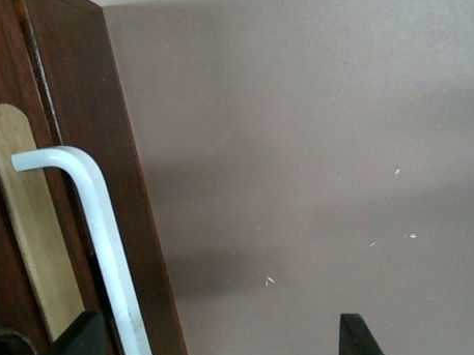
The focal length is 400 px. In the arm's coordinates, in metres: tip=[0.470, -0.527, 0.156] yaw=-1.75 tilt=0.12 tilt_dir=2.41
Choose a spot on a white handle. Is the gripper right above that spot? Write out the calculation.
White handle: at (85, 174)
Spot straight below the gripper: (247, 222)
Offset right in the picture ≈ -0.056 m
Offset up in the picture ≈ 0.066 m
Picture right, in the arm's axes = (cos(yaw), sin(yaw)) = (cos(-1.75), sin(-1.75)) = (-0.178, -0.984)
Picture up, in the arm's axes = (-sin(yaw), cos(yaw)) = (0.984, -0.178)
Move = offset right · picture right + offset up · picture up = -0.056 · (-0.178, -0.984) + 0.066 · (0.984, -0.178) = (0.075, 0.043) m
New position = tip + move = (0.470, -0.527) + (0.075, 0.043) = (0.545, -0.484) m
Distance to move = √(0.075² + 0.043²) = 0.086 m
Lined up (within 0.02 m)? 0.086 ≥ 0.02, so no
